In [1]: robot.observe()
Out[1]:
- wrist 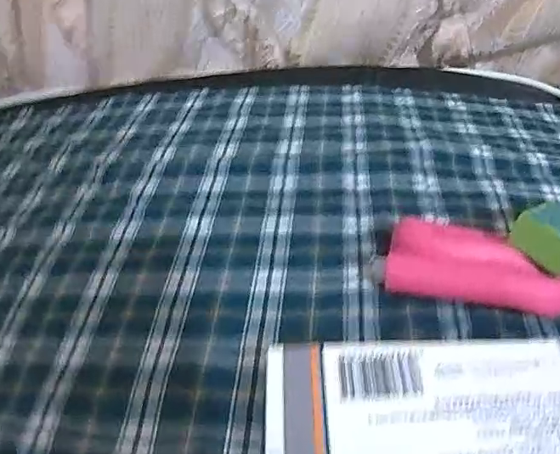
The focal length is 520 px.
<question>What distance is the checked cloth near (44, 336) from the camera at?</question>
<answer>It's 205 mm away.</answer>
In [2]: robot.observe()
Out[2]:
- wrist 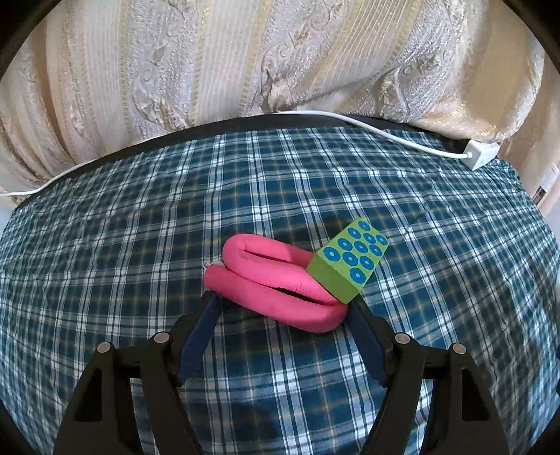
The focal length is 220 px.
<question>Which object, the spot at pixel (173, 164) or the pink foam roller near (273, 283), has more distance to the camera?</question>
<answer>The spot at pixel (173, 164) sits farther back.</answer>
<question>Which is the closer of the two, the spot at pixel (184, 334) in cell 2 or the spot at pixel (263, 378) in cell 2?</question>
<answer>the spot at pixel (184, 334) in cell 2</answer>
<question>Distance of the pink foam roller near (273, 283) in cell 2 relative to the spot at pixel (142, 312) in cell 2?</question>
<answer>It comes to 90 mm.</answer>
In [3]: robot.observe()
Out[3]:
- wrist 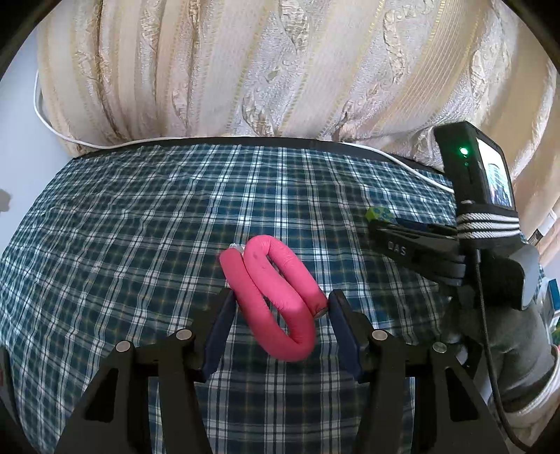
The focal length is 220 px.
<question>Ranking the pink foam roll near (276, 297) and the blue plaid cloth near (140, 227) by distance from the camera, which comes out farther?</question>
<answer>the blue plaid cloth</answer>
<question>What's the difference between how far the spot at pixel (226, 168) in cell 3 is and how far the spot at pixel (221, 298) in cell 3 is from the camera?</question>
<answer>The spot at pixel (226, 168) in cell 3 sits 189 mm further back.</answer>
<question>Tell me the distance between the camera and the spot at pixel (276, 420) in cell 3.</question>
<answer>I'd say 105 mm.</answer>
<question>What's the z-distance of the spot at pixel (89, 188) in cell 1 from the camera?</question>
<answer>Somewhere near 297 mm.</answer>
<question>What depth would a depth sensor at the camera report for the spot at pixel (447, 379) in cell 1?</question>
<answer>Roughly 149 mm from the viewpoint.</answer>
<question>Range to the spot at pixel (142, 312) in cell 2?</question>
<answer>I'd estimate 115 mm.</answer>
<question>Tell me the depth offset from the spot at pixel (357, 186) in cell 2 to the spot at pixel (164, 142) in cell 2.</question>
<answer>It's 54 mm farther away.</answer>
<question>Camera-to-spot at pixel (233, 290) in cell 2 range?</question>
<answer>Maybe 109 mm.</answer>
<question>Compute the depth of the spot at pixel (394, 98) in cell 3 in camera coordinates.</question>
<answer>277 mm from the camera.</answer>
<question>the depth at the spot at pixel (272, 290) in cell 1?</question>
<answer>It's roughly 217 mm from the lens.</answer>
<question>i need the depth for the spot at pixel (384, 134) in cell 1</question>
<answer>I'd say 325 mm.</answer>
